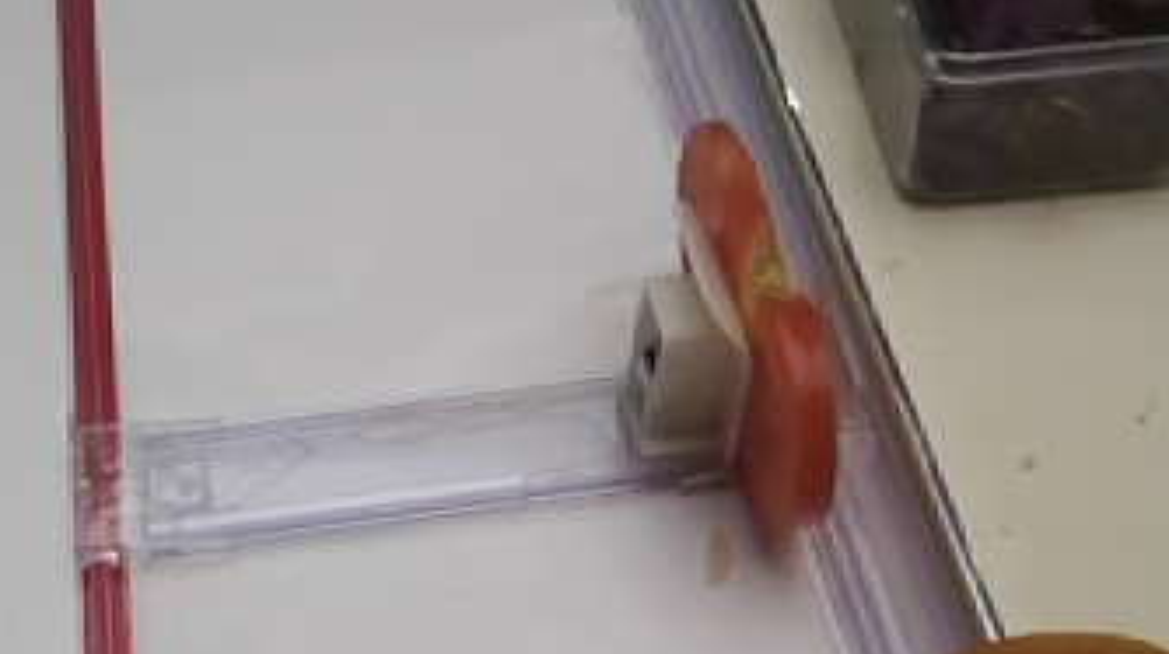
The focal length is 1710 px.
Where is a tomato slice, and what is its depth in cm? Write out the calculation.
Pixel: (785, 456)
Endpoints: (785, 295), (785, 540)
Size in the image = 540 - 295 = 245 px
True size ≈ 5.2 cm
Distance from the camera = focal length * true size / size in the image = 1710 * 5.2 / 245 = 36.3 cm
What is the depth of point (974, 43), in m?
0.441
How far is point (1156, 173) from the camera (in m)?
0.440
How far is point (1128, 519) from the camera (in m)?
0.389
